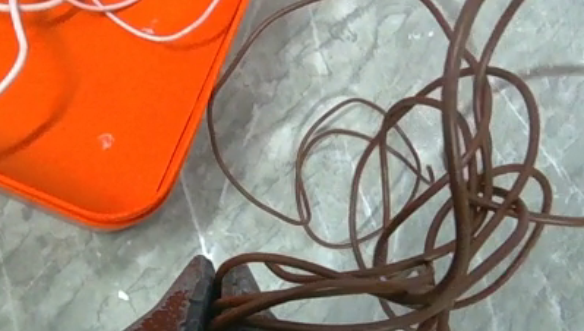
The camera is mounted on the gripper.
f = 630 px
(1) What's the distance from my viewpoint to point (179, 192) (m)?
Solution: 0.258 metres
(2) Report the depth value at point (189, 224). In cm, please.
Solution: 25.7 centimetres
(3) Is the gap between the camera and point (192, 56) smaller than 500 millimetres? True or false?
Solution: True
